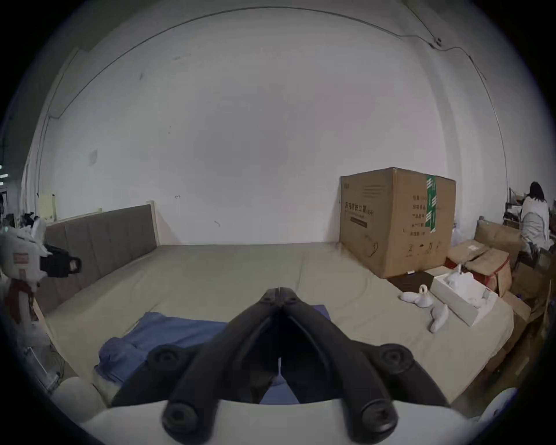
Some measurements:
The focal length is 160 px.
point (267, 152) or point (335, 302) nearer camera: point (335, 302)
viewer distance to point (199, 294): 56 cm
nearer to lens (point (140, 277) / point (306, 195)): point (140, 277)
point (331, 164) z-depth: 112 cm
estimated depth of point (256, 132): 107 cm
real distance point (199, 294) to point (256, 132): 107 cm
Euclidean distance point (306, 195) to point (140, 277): 117 cm
